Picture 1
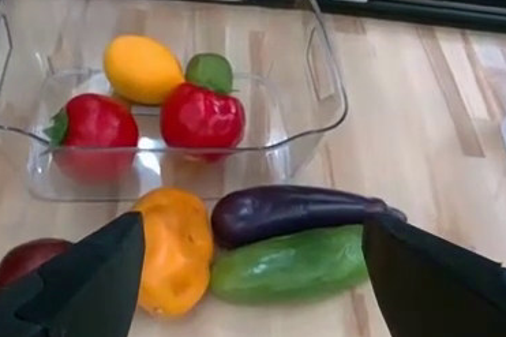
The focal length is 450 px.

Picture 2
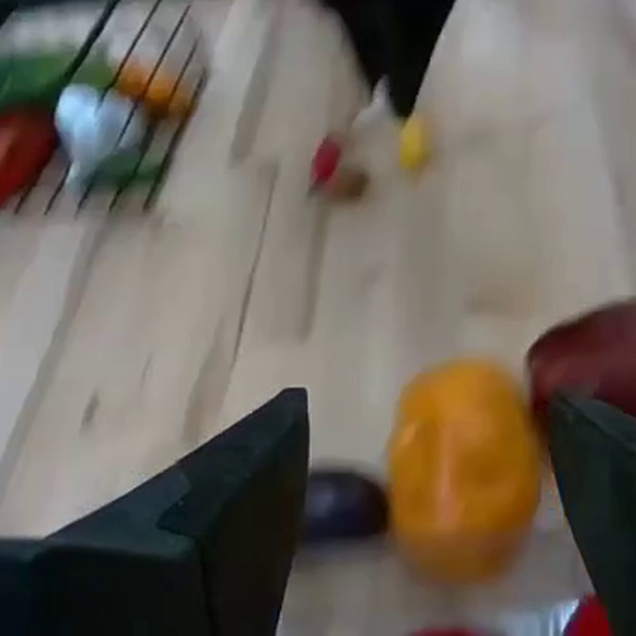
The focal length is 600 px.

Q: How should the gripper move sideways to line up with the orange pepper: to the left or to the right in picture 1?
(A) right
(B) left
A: B
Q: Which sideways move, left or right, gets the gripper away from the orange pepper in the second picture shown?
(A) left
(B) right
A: A
